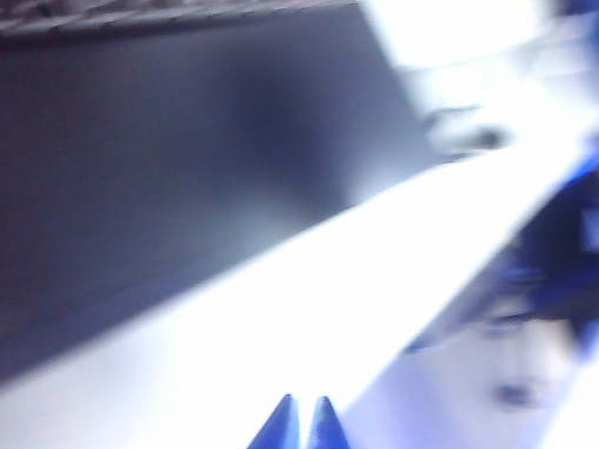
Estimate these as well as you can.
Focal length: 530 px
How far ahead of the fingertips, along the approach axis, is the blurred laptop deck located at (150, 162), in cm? 8.6 cm
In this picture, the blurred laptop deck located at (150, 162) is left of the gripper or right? Left
